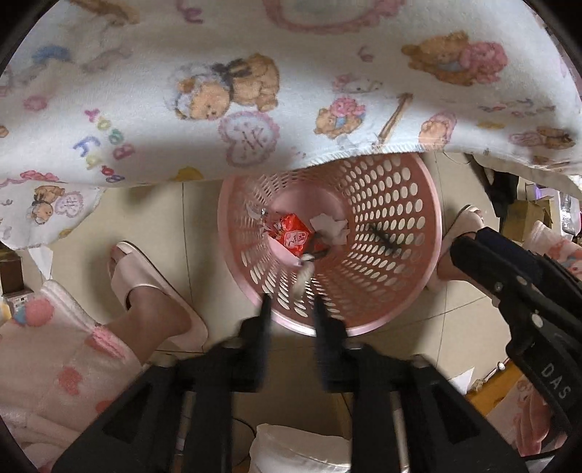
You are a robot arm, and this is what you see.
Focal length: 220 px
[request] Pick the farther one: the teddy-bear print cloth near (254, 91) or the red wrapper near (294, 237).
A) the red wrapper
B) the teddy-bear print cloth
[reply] A)
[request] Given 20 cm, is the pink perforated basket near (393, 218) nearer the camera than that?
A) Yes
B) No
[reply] B)
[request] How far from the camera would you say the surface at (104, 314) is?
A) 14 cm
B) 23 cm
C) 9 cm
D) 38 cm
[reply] D)
